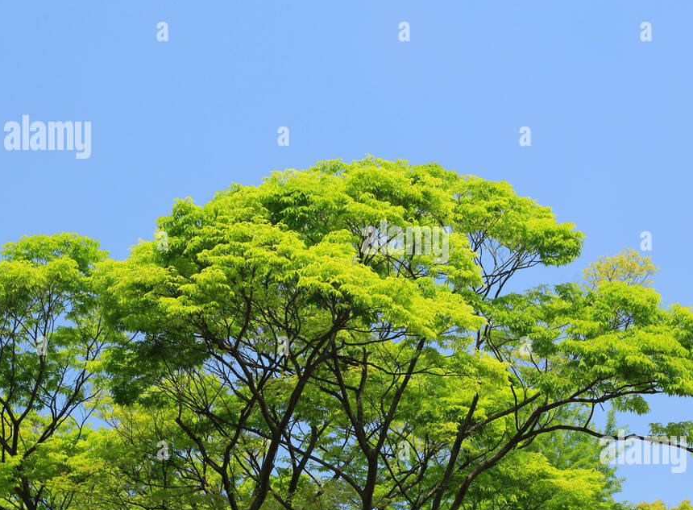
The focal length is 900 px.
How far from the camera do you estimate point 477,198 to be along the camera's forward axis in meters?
19.8

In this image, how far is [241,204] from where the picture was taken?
17500 millimetres

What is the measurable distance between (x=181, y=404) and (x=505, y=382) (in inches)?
284

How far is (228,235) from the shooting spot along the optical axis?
1602cm

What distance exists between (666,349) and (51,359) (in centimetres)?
1560

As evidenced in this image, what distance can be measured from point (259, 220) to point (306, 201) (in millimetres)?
1264

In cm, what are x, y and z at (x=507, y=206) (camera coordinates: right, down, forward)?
(348, -105, 1930)

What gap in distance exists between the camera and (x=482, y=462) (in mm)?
19787

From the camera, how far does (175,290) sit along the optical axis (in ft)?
55.7

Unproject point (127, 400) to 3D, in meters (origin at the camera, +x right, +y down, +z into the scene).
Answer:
(-4.62, 3.09, 19.25)

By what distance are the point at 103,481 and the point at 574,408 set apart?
17273 millimetres

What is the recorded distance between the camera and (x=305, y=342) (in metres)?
17.2

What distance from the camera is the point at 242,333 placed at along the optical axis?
1683 cm

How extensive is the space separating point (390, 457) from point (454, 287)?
6121 mm

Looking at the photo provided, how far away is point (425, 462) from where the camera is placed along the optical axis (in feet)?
67.8

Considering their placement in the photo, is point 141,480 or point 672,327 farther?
point 141,480

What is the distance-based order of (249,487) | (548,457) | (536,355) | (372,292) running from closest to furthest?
(372,292) → (536,355) → (249,487) → (548,457)

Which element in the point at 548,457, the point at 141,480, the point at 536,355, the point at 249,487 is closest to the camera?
the point at 536,355

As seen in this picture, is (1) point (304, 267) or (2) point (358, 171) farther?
(2) point (358, 171)

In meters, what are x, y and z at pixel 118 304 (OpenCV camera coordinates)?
(-4.39, 0.95, 17.59)

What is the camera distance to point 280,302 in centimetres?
1666

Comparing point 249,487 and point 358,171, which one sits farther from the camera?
point 249,487

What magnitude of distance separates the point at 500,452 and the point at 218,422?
6.47 metres
